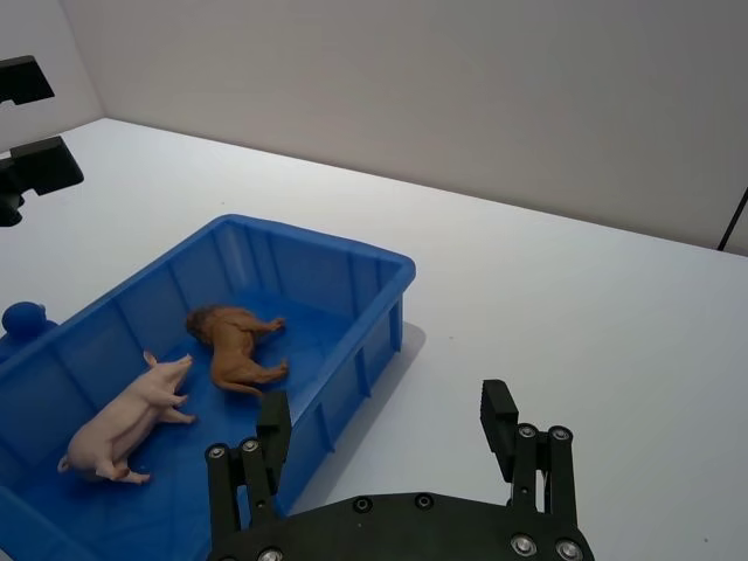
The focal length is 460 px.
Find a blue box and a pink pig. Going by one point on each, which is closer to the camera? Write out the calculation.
Blue box: pixel (336, 289), depth ≈ 36.4 cm
Pink pig: pixel (99, 449), depth ≈ 25.9 cm
Comparison: 25.9 < 36.4
Closer to the camera: pink pig
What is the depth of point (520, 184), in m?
0.498
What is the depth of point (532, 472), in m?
0.139
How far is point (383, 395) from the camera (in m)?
0.319
